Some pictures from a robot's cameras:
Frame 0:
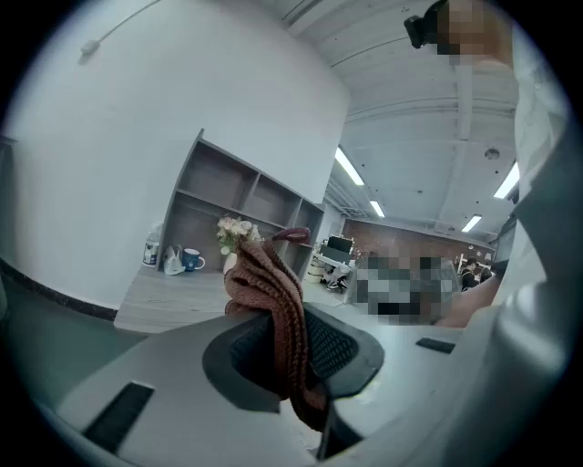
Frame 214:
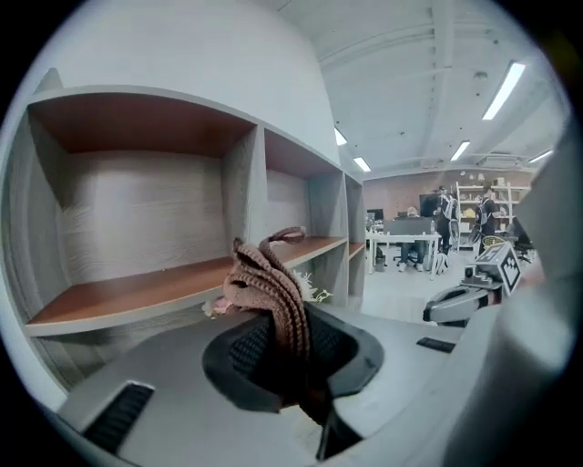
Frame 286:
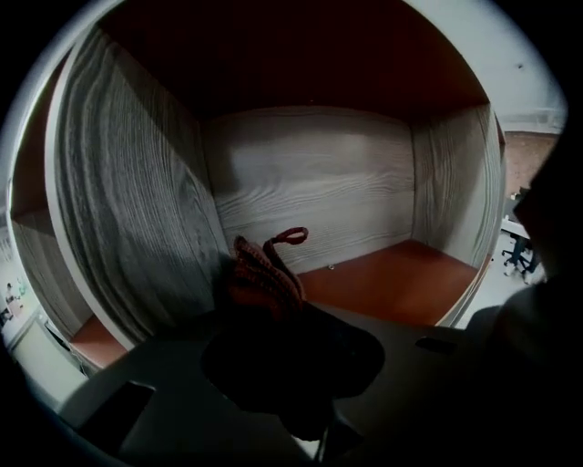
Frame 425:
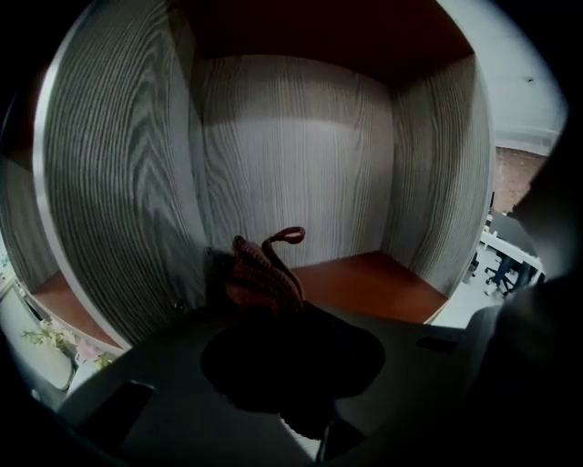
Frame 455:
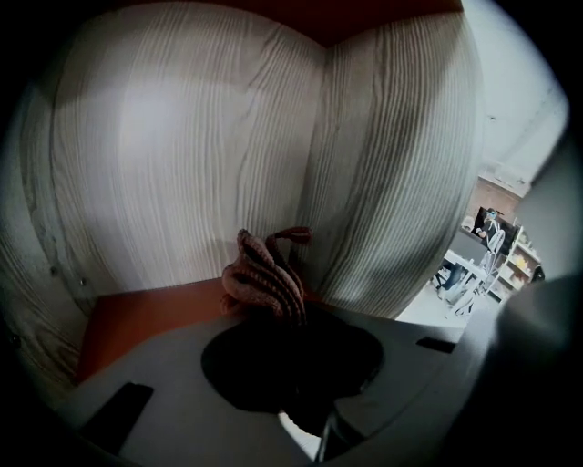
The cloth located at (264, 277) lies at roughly 92 mm from the camera.
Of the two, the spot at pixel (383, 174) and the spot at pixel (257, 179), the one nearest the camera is the spot at pixel (383, 174).
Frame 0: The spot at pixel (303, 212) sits 1058 mm from the camera.
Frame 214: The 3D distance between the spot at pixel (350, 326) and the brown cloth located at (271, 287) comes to 53 mm.
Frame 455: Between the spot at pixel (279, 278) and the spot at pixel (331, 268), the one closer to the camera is the spot at pixel (279, 278).
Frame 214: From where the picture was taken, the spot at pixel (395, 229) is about 2166 mm away.
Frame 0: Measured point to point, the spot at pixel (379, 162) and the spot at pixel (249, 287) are 3287 mm apart.
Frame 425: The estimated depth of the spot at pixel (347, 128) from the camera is 136 mm.
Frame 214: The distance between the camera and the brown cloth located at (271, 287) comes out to 88 mm.
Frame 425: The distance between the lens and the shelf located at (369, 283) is 156 mm.
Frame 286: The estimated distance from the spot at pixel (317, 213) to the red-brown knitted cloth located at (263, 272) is 101 mm.
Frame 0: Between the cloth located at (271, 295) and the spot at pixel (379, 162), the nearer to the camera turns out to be the cloth located at (271, 295).
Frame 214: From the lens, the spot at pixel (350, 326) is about 62 mm away.
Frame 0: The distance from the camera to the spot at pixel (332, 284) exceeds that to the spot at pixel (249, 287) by 3404 mm.
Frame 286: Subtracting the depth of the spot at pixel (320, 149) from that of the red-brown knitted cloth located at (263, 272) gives -47 mm.
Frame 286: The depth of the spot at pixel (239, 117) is 117 mm.
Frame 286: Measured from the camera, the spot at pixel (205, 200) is 134 mm away.
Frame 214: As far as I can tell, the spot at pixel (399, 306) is 1371 mm from the camera.
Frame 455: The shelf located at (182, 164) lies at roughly 81 mm from the camera.
